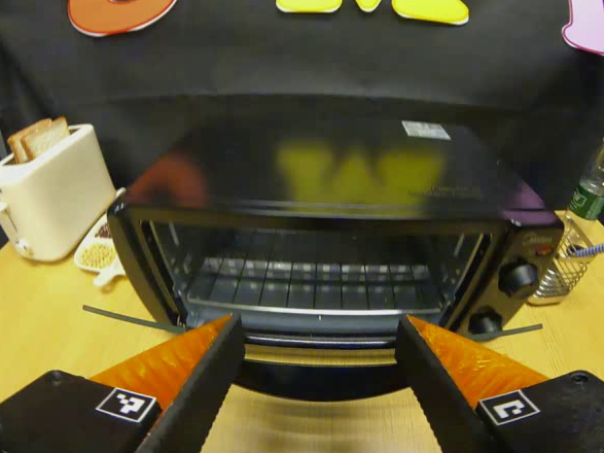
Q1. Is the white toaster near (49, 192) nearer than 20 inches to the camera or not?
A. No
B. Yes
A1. B.

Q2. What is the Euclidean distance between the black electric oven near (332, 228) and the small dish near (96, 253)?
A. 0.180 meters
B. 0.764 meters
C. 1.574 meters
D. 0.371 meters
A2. D.

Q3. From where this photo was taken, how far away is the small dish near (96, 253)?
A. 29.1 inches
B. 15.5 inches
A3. B.

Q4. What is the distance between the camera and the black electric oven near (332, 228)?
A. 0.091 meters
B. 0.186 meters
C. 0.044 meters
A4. B.

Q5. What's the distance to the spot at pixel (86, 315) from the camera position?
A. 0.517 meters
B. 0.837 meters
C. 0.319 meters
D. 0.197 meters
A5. C.

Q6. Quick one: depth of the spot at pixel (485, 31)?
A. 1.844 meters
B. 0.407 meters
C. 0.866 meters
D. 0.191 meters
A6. B.

